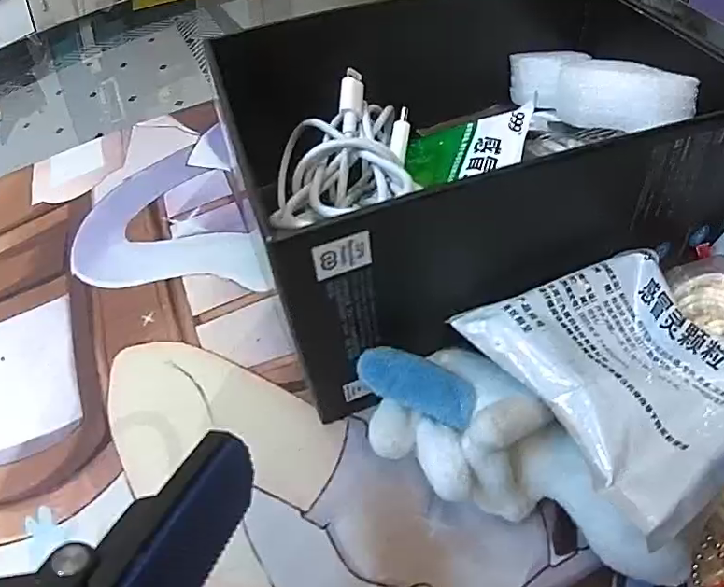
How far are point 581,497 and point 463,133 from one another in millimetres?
141

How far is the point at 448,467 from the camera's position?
0.133 metres

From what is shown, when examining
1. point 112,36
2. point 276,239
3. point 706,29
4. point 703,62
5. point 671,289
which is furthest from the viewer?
point 112,36

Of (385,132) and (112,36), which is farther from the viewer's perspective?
(112,36)

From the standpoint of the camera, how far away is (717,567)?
0.122 metres

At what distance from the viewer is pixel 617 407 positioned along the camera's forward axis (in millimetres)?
123

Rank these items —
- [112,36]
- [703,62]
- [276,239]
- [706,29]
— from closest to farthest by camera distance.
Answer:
1. [276,239]
2. [703,62]
3. [706,29]
4. [112,36]

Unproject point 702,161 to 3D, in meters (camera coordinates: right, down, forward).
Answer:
(0.103, -0.041, 0.150)

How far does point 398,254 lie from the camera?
0.130 m

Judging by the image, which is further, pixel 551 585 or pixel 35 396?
pixel 35 396

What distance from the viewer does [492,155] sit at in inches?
7.73

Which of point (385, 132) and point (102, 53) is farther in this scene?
point (102, 53)

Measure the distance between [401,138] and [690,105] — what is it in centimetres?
10.3

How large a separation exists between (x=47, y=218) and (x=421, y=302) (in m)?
0.204

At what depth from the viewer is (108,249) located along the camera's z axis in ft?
0.755

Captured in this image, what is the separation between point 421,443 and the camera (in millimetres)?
141

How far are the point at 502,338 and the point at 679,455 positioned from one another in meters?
0.052

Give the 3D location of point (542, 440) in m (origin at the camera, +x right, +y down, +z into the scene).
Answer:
(0.043, 0.037, 0.134)

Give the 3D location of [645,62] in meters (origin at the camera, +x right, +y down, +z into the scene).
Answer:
(0.115, -0.099, 0.206)

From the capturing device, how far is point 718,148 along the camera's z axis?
0.491 ft

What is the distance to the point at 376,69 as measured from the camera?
21.8cm

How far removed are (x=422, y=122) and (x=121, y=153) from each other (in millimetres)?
159

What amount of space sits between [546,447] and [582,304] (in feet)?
0.130
